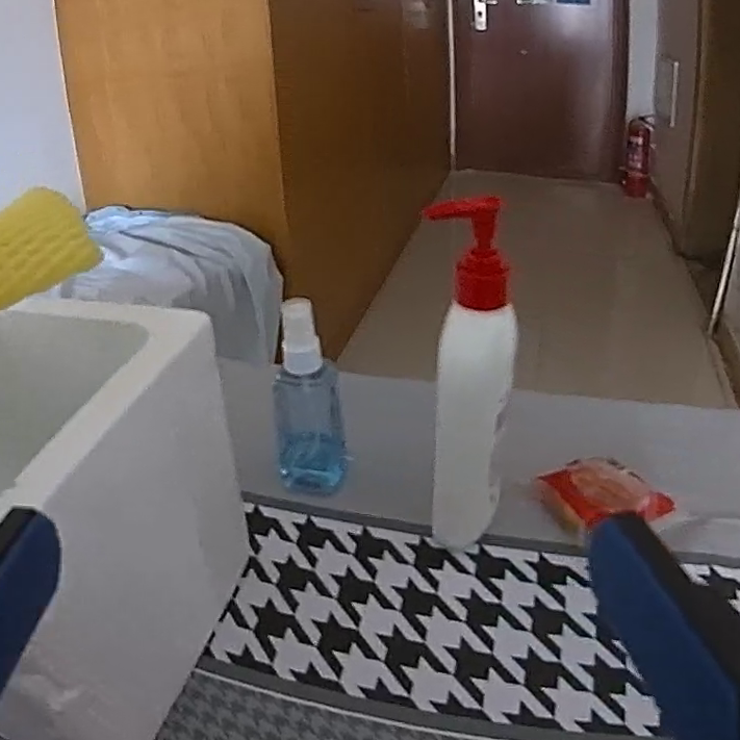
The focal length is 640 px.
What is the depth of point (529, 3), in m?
3.070
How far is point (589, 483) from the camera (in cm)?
35.7
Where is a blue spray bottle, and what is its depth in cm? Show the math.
Pixel: (309, 405)
Edge pixels: (274, 399), (340, 394)
Size in the image = √((340 - 274)² + (399 - 394)²) = 66 px
True size ≈ 4.0 cm
Distance = focal length × true size / size in the image = 640 × 4.0 / 66 = 38.8 cm
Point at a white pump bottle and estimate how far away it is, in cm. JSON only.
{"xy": [474, 394], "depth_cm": 30.2}
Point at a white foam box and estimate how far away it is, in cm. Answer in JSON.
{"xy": [156, 519], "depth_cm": 24.7}
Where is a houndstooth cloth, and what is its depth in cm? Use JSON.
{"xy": [427, 623], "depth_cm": 30.6}
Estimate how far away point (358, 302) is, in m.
2.067
